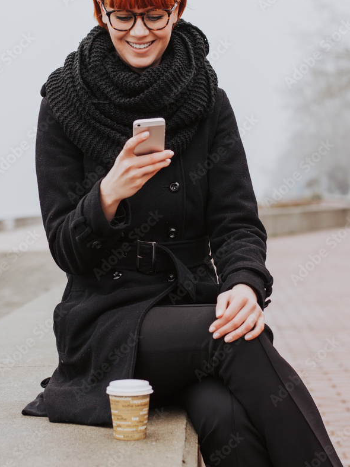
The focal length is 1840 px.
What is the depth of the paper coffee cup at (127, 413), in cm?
359.7
